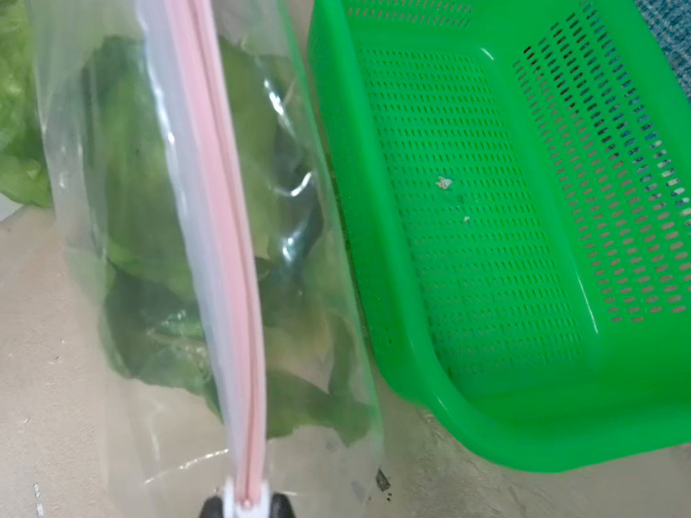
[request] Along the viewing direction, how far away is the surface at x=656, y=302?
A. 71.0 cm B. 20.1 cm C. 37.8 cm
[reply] C
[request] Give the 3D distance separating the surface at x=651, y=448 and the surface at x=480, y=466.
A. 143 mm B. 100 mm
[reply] B
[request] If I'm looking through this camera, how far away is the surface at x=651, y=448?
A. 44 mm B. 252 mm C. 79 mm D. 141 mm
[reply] B
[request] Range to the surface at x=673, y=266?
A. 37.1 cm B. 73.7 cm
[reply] A
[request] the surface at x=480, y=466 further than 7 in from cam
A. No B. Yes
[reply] B
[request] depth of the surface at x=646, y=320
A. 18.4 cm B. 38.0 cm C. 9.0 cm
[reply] B
